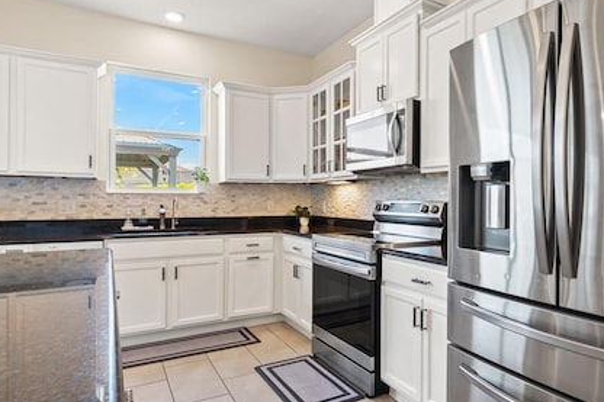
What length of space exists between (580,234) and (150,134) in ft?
12.9

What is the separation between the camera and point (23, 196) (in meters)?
3.76

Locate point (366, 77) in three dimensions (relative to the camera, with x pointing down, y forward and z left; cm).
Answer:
(-94, 317, -51)

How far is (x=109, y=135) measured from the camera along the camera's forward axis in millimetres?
4090

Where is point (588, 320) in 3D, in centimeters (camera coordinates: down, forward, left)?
(35, 116, -85)

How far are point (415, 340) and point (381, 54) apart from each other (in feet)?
6.50

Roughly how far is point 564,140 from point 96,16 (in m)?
4.05

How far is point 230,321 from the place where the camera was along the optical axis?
395 centimetres

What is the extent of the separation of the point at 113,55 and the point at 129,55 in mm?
133

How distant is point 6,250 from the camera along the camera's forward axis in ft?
10.4

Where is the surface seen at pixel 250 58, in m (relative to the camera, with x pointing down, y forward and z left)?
(-1.53, 4.61, 0.52)

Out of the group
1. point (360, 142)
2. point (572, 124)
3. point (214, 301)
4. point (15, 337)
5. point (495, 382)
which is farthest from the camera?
point (214, 301)

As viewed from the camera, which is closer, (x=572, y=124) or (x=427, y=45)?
(x=572, y=124)

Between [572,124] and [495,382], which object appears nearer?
[572,124]

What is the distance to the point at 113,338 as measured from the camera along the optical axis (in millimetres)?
796

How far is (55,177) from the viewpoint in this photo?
378 cm

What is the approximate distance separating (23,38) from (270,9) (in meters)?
2.02

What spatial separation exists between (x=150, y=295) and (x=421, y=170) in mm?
2402

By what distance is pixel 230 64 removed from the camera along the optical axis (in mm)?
4512

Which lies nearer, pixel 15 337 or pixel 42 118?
pixel 15 337

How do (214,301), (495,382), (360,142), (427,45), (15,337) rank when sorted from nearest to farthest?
(15,337) < (495,382) < (427,45) < (360,142) < (214,301)

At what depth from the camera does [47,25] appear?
3.81 metres

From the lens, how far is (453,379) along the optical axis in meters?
1.68
